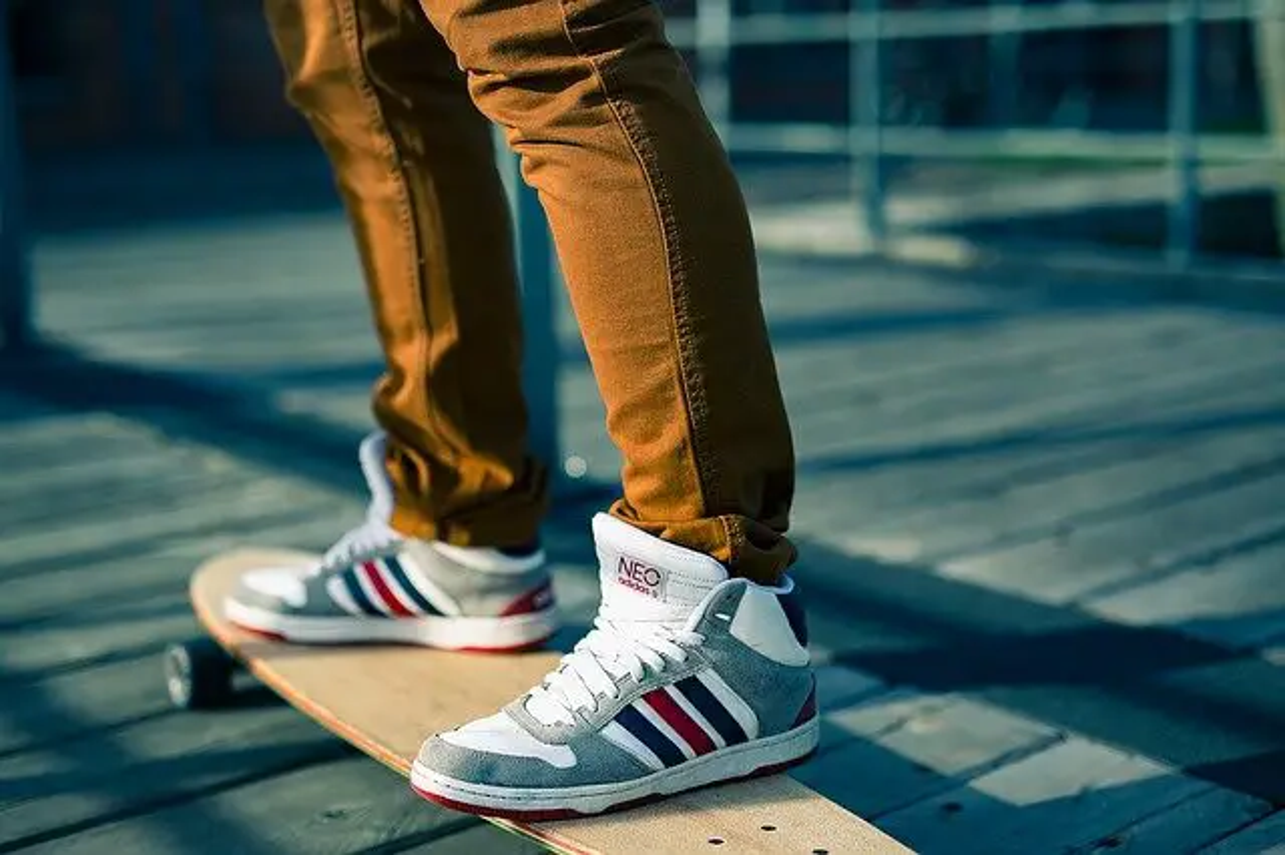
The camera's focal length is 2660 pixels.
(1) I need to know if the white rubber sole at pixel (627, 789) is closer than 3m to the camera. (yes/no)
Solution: yes
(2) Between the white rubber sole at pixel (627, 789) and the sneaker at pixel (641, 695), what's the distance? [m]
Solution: 0.07
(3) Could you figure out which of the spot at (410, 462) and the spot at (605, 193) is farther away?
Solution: spot at (410, 462)
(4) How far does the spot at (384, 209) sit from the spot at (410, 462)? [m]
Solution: 0.21
